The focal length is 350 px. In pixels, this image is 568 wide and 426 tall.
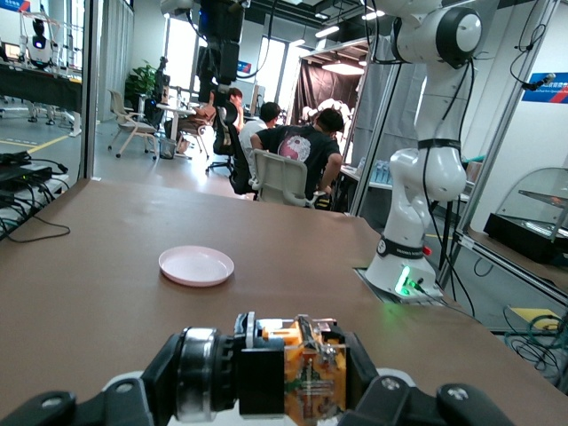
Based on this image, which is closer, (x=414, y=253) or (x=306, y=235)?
(x=414, y=253)

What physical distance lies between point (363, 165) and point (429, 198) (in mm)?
871

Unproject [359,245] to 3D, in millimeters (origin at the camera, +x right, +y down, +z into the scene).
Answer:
(280, 109, 1319)

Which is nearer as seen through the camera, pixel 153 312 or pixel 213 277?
pixel 153 312

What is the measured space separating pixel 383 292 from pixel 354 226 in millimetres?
584

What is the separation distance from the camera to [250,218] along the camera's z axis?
1349mm

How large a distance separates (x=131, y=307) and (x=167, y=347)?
2.051ft

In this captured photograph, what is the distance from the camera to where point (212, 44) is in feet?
1.988

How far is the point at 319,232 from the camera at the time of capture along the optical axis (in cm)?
137.1

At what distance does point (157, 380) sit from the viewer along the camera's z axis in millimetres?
112

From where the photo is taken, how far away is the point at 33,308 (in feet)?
2.037

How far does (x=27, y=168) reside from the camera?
120.6 cm

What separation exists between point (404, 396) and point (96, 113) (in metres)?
1.522

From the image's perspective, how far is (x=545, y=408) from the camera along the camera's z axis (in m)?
0.657

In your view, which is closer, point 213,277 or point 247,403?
point 247,403

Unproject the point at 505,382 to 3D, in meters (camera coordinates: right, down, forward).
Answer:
(0.453, 0.343, 0.707)

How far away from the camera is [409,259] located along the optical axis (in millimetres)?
972

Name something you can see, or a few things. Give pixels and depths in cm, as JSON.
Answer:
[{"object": "orange switch", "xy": [306, 367], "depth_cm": 13.1}]
